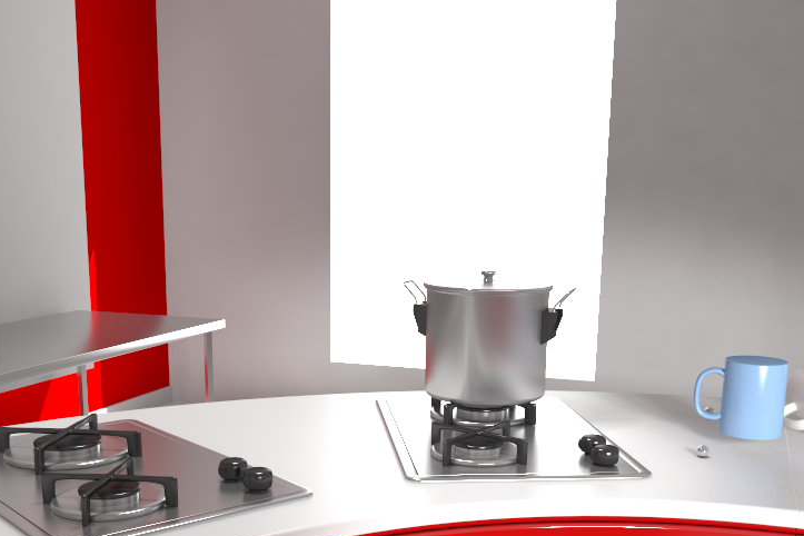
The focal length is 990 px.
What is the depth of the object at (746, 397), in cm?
131.8
